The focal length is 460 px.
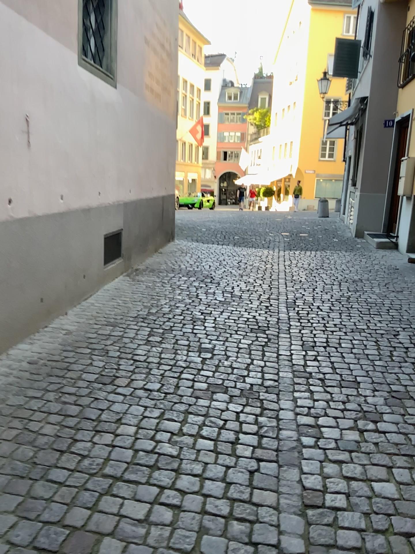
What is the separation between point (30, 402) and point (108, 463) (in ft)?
2.22

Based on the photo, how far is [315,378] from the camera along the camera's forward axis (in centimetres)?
297

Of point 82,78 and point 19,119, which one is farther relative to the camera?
point 82,78

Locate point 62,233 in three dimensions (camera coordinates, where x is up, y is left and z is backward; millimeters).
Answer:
(314, 1217, -3877)

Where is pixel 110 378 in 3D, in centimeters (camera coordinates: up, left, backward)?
(-65, 58, -276)

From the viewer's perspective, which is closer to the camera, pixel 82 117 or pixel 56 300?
pixel 56 300

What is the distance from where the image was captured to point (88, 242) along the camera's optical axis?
4598 millimetres

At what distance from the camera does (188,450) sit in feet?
6.91

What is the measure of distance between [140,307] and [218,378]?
1571 millimetres

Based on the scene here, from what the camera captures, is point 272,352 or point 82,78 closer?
point 272,352

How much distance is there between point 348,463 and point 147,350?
1624 millimetres

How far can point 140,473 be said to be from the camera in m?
1.91

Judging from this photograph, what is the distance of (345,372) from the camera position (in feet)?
10.1

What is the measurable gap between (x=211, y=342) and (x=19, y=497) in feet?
6.49

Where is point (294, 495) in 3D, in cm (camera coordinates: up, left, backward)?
(-91, -35, -186)

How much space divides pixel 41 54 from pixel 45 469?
277 centimetres

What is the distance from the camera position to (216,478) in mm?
1926

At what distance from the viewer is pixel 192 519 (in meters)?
1.69

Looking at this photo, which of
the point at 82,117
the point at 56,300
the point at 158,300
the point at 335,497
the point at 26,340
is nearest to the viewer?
the point at 335,497

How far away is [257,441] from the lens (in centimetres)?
222

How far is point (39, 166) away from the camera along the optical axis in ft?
10.8

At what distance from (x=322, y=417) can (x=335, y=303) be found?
7.96 ft

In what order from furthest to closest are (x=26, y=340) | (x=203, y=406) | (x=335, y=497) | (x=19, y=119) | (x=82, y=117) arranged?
(x=82, y=117) > (x=26, y=340) > (x=19, y=119) > (x=203, y=406) > (x=335, y=497)
